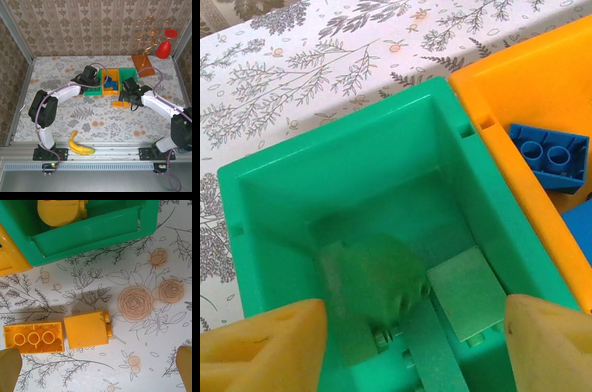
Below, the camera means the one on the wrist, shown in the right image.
Q: How far are the gripper fingertips from the loose green brick at (378, 282)?
A: My estimate: 0.065 m.
Q: Along the gripper's pointing direction, would the green bin at (268, 196) lie beyond a 0.1 m advance? Answer yes or no.
A: no
Q: to reach the green bin at (268, 196) do the jaws go right? Answer yes or no.
A: no
